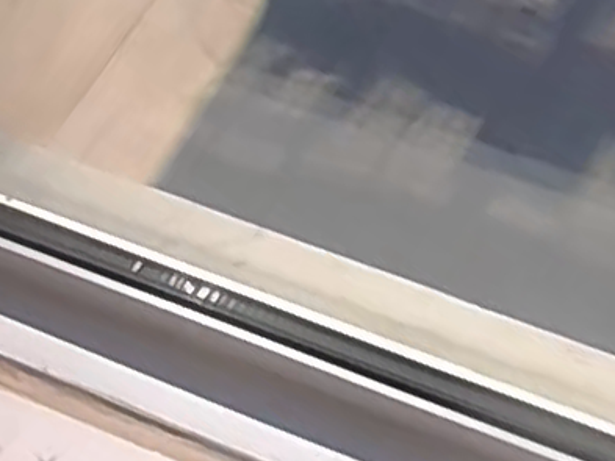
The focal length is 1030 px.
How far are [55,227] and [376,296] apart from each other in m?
0.192

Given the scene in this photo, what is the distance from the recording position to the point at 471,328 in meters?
0.608

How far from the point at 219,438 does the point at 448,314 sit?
7.06 inches

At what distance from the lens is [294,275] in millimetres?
617

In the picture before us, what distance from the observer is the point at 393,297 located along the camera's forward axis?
0.614m

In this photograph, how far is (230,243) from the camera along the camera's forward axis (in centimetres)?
62.6

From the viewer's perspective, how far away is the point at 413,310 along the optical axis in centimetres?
61.2

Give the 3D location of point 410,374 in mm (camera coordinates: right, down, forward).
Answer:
(49, 71, 527)

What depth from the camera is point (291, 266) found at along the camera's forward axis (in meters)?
0.621

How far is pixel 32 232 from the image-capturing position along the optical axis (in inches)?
20.97

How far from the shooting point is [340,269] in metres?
0.627

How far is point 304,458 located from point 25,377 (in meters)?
0.139

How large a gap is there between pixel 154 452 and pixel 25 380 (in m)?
0.073

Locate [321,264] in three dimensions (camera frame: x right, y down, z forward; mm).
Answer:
(8, 20, 628)

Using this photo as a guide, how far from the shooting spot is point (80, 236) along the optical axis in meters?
0.540

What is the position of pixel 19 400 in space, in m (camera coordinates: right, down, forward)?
(-0.136, 0.081, 0.477)
